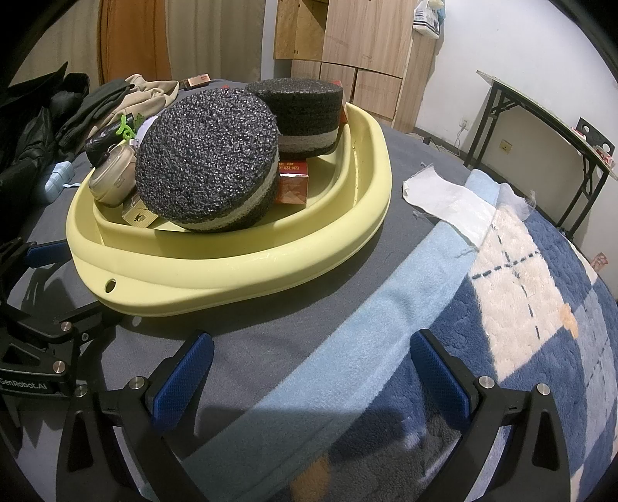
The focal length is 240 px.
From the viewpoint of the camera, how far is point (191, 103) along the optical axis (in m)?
0.07

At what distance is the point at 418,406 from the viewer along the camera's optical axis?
9.0cm

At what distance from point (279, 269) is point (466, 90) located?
1960 millimetres

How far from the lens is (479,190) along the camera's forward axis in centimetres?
18.7

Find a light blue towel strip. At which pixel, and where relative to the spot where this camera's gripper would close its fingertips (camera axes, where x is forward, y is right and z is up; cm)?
[386,324], offset (-1.7, 3.7, 0.8)

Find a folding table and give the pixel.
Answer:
(547, 115)

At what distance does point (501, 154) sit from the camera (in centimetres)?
120.4

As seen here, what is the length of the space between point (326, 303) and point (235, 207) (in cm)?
6.5

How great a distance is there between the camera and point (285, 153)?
0.441 feet

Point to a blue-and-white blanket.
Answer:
(522, 294)

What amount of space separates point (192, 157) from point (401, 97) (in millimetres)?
1677

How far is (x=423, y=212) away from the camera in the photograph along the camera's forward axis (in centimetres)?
16.7

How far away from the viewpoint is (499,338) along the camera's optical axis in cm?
10.6

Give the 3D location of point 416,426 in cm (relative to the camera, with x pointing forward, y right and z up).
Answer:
(8.4, 4.9, -7.3)

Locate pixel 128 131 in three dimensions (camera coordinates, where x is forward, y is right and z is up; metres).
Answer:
(0.160, -0.177, 0.133)

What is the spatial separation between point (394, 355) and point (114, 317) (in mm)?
147

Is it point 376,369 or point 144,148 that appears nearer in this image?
point 144,148

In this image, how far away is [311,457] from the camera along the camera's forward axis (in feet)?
0.24

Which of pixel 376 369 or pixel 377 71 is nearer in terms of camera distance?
pixel 376 369

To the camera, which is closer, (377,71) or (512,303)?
(512,303)

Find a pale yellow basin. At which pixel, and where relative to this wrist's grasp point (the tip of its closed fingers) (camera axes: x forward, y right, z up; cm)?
(247,270), offset (-4.1, -2.4, 3.5)
